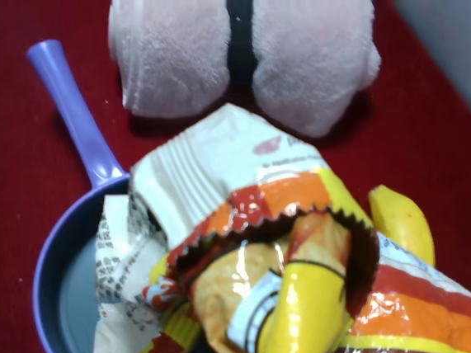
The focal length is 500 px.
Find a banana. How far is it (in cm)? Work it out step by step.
Pixel: (401, 223)
Edge pixels: (367, 196), (433, 242)
Apparent size = √((433 - 367)² + (242 - 196)²) = 80 px
Actual size ≈ 5.4 cm
Depth = focal length · actual size / apparent size = 500 · 5.4 / 80 = 33.8 cm
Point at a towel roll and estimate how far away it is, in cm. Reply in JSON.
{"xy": [244, 58], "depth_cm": 33.3}
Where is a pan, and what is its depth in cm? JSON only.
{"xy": [47, 281], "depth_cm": 30.0}
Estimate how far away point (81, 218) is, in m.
0.311
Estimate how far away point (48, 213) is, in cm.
34.3
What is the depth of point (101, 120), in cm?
36.9
